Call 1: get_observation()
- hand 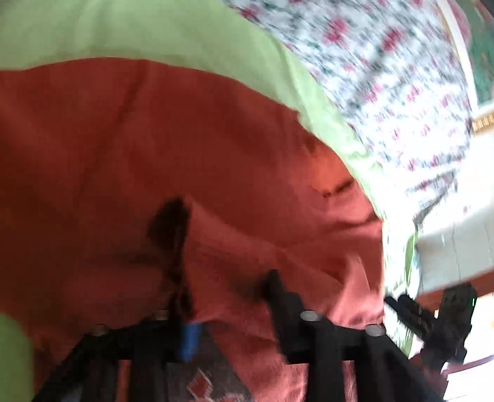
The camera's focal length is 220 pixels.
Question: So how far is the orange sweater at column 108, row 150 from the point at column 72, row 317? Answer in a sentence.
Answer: A string stretched from the orange sweater at column 108, row 150 to the point at column 72, row 317 would measure 0.093 m.

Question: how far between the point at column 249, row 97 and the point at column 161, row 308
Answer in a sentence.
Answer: In the real scene, the point at column 249, row 97 and the point at column 161, row 308 are separated by 0.185 m, point to point.

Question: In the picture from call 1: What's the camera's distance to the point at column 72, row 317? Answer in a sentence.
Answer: The z-distance from the camera to the point at column 72, row 317 is 0.067 m.

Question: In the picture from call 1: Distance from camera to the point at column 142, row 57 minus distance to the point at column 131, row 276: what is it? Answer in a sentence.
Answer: The extra depth of the point at column 142, row 57 over the point at column 131, row 276 is 0.040 m.

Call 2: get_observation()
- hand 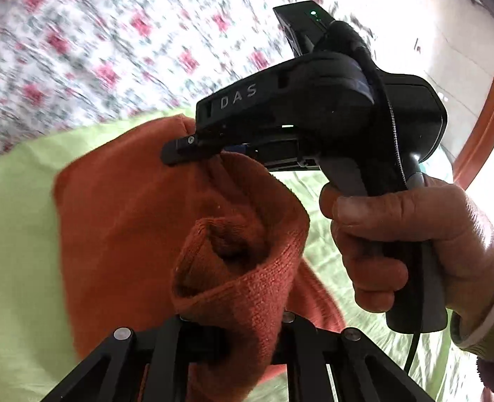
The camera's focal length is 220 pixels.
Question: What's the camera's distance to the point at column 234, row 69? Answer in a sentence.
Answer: The point at column 234, row 69 has a depth from the camera of 0.361 m.

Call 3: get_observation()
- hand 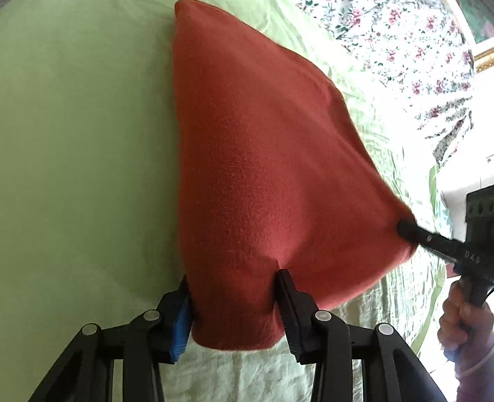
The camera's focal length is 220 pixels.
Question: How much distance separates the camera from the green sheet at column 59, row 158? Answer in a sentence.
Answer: Measured from the camera, the green sheet at column 59, row 158 is 0.093 m away.

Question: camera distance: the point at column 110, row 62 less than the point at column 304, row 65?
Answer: Yep

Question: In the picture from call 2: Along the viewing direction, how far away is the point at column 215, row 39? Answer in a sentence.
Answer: The point at column 215, row 39 appears at a camera distance of 0.309 m.

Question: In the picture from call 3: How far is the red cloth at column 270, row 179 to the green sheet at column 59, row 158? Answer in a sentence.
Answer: The distance separating the red cloth at column 270, row 179 and the green sheet at column 59, row 158 is roughly 0.127 m.

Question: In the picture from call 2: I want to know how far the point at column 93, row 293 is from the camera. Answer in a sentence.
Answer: From the lens, the point at column 93, row 293 is about 0.111 m away.

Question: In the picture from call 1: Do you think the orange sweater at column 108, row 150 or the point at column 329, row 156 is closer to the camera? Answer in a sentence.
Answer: Of the orange sweater at column 108, row 150 and the point at column 329, row 156, the one in front from the camera's view is the orange sweater at column 108, row 150.

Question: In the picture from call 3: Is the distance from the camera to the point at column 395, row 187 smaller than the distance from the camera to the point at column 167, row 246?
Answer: Nope

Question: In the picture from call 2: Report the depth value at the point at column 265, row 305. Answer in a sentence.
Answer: Seen from the camera, the point at column 265, row 305 lies at a depth of 0.066 m.

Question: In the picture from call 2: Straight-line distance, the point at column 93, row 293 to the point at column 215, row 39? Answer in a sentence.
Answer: The vector from the point at column 93, row 293 to the point at column 215, row 39 has a length of 0.405 m.

